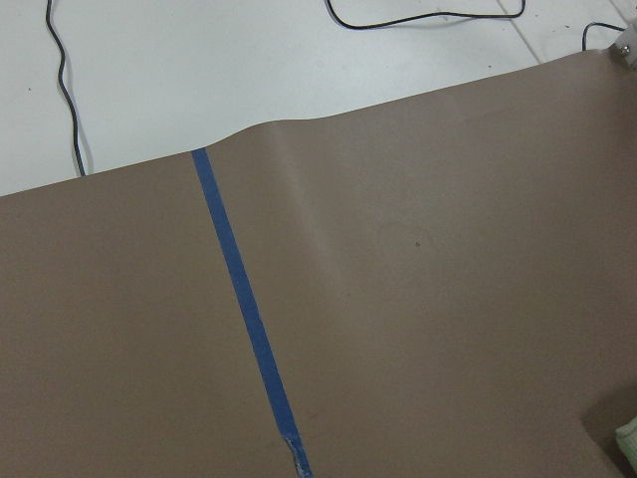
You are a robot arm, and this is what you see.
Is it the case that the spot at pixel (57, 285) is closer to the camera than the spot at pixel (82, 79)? Yes.
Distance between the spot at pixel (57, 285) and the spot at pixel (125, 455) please 11.1 cm.
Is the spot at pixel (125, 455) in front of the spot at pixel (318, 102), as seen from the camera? Yes.
